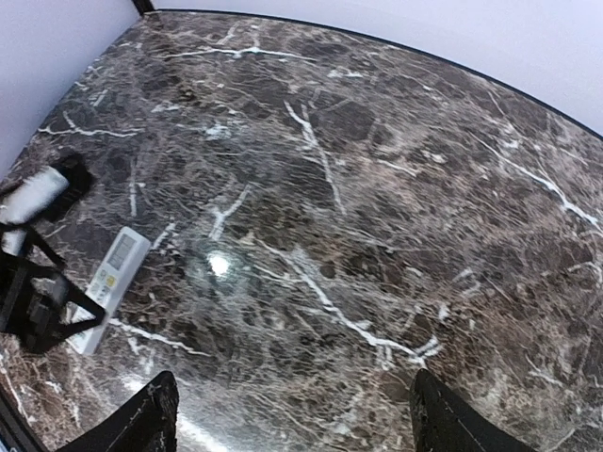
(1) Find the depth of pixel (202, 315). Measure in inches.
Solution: 11.6 inches
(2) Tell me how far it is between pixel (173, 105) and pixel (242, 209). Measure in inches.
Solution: 8.1 inches
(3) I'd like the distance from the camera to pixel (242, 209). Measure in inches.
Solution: 13.1 inches
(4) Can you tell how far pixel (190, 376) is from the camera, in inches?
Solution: 10.8 inches
